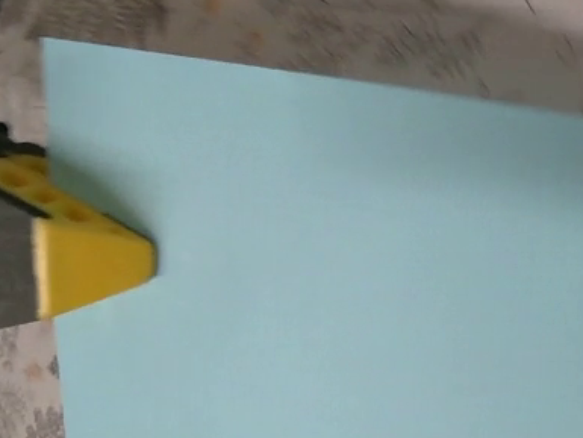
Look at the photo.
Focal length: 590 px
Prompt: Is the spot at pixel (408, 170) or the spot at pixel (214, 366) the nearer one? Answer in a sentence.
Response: The spot at pixel (408, 170) is nearer the lens.

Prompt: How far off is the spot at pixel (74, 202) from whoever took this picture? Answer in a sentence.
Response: It's roughly 21.5 centimeters from the lens.

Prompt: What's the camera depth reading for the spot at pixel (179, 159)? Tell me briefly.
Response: Around 20.4 centimeters.

